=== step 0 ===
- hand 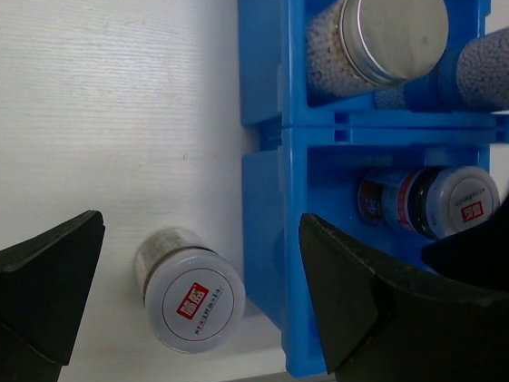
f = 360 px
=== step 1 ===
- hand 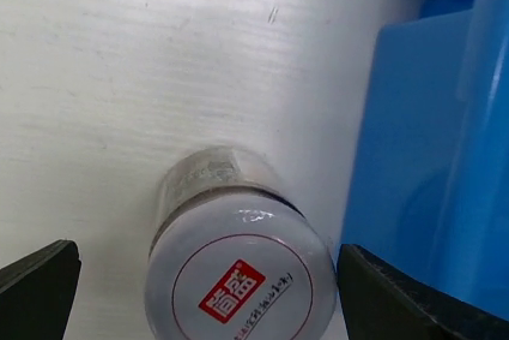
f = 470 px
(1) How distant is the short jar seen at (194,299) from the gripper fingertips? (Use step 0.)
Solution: Roughly 3.2 inches
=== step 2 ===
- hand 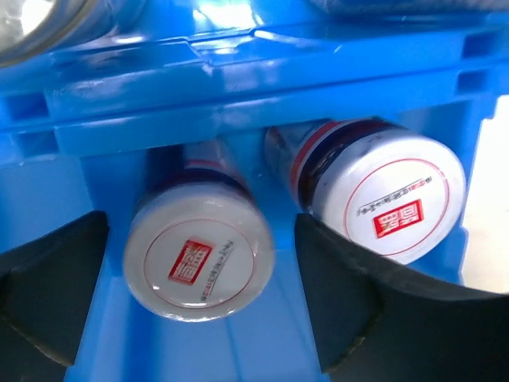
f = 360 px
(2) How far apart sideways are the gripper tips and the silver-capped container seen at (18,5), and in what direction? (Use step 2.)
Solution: Left: 0.9 inches
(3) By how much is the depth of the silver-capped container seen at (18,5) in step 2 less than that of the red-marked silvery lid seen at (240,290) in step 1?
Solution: 3.6 inches
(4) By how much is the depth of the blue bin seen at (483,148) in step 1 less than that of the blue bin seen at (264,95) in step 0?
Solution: 5.4 inches
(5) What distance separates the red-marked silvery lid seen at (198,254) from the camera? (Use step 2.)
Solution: Roughly 5.1 inches
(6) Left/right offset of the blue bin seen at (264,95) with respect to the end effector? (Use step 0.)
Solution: Right: 1.7 inches
